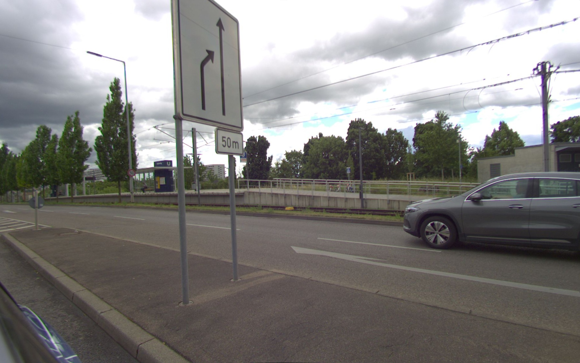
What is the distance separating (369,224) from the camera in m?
10.6

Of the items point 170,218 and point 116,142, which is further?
point 116,142

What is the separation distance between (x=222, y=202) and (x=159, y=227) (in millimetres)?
14570

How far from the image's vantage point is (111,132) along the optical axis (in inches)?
999

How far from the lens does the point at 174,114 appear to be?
3346mm

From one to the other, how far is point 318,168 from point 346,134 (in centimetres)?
725

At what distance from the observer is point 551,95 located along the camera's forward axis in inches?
661

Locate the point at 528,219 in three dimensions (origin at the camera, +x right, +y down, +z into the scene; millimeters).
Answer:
(4529, 709, 5620)

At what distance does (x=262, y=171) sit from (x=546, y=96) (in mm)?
44130

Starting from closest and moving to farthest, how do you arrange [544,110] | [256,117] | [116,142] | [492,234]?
[256,117]
[492,234]
[544,110]
[116,142]

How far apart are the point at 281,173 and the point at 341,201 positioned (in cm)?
2553

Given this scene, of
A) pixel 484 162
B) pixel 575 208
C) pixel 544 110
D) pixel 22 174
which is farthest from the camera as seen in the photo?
pixel 22 174

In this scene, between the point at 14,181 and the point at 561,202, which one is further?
the point at 14,181

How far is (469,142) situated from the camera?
3375 cm

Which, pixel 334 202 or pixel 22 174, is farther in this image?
pixel 22 174

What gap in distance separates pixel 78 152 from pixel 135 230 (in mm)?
27913

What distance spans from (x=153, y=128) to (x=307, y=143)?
93.3 ft

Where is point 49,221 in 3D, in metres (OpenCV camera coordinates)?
(-11.02, 1.86, 14.08)

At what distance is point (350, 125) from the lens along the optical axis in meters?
46.0

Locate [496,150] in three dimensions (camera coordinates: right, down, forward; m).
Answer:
(24.69, -3.43, 35.28)

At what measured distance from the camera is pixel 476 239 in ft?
20.2

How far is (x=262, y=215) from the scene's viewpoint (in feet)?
45.2

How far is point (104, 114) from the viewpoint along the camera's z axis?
1011 inches
